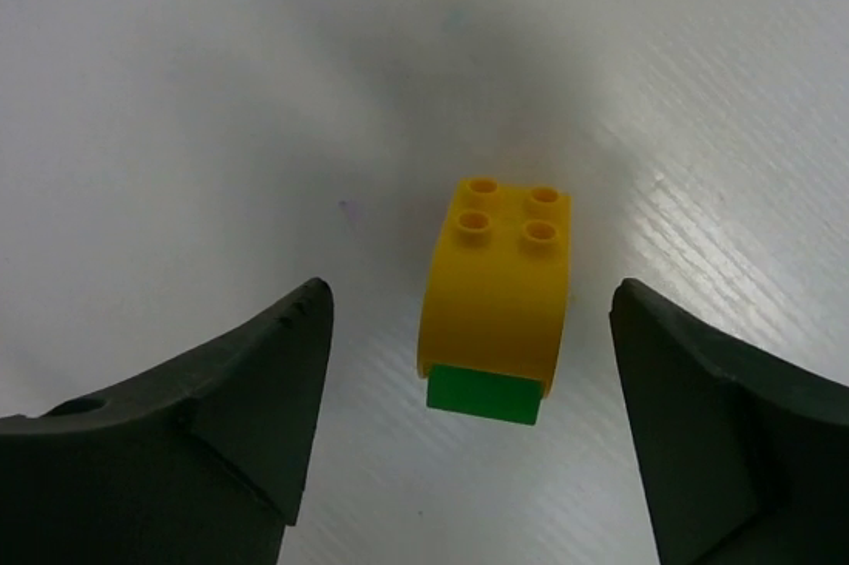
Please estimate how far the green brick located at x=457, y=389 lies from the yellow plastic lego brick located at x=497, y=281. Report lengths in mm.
30 mm.
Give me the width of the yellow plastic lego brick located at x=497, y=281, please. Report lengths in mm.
30 mm.
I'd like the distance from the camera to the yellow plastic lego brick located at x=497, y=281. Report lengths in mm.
134 mm.
